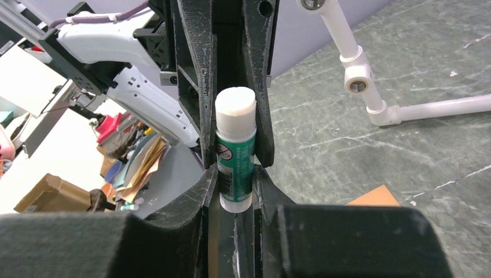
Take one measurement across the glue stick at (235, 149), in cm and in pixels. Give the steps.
Physical size ≈ 1.7 cm
Opposite edges: (217, 150), (253, 149)
Apparent size = √((253 - 217)² + (150 - 149)²) = 36 px
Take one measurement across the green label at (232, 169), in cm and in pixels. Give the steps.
Physical size ≈ 1.7 cm
Opposite edges: (218, 169), (253, 169)
Apparent size = 253 - 218 = 35 px
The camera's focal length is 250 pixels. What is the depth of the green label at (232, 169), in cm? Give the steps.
Distance = focal length · physical size / apparent size = 250 · 1.7 / 35 = 12.1 cm
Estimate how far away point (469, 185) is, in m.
0.344
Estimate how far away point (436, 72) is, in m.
0.472
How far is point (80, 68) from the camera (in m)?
0.401
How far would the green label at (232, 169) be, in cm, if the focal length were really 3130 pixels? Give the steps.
Distance = focal length · physical size / apparent size = 3130 · 1.7 / 35 = 152.0 cm
